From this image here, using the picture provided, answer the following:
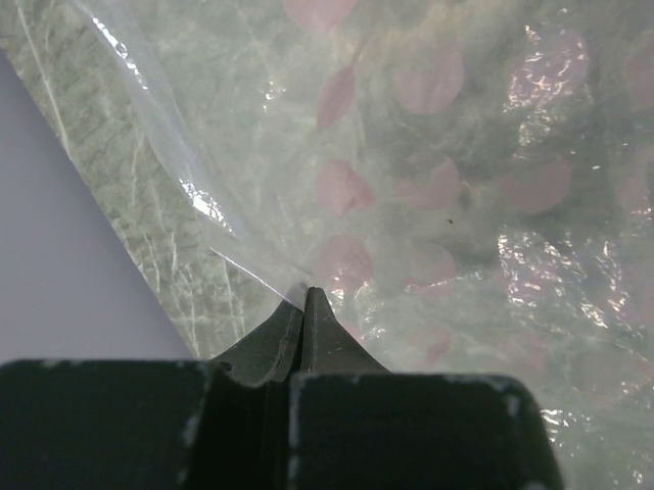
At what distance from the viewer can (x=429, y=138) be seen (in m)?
0.197

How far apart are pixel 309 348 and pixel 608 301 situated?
0.184m

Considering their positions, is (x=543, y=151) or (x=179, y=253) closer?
(x=543, y=151)

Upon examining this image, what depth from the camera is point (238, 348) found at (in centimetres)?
8.8

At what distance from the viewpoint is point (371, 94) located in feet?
0.650

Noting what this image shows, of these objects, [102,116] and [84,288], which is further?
[84,288]

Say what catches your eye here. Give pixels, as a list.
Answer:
- film (439, 184)

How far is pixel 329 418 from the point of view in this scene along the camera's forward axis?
31 millimetres

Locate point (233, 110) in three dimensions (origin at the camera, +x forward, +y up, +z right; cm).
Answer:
(23.2, 8.0, -5.3)

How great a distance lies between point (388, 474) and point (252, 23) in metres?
0.223

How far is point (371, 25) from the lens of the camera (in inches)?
7.23

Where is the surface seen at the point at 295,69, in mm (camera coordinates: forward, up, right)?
(207, 92, -15)

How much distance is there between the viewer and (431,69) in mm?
183

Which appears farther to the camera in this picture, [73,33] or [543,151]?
[73,33]

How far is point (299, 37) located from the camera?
0.198 metres

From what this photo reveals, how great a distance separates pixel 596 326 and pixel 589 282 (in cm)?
2.7

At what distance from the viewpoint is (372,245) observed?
0.781 feet

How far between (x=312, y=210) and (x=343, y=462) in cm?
21.8
